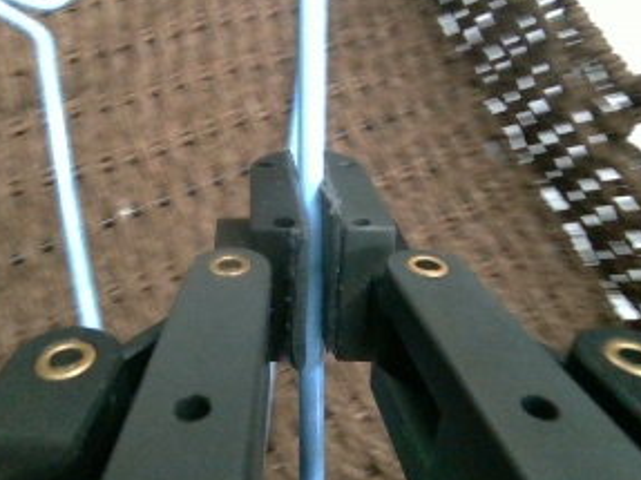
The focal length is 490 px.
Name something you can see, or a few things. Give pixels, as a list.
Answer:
- blue hanger (309, 103)

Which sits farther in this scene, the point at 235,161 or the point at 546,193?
the point at 546,193

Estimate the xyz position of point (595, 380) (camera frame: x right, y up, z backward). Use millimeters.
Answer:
(34, -17, -64)

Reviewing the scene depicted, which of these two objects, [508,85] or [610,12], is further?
[508,85]

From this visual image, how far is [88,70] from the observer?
0.189m

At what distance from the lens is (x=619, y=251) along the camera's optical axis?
208 mm

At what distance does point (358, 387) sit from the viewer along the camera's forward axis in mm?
181

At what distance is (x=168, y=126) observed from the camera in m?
0.191

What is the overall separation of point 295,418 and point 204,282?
11.0cm

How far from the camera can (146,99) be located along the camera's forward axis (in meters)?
0.192

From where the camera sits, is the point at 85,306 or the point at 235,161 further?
the point at 235,161

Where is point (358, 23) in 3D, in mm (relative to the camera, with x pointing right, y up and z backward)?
(18, 104, -235)

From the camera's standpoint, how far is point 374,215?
0.294 feet

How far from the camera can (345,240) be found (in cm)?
8.5

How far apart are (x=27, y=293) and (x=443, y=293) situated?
14.5 cm

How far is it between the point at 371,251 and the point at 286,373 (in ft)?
0.331

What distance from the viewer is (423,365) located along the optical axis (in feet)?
0.230

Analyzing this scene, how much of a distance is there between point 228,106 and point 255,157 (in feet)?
0.085
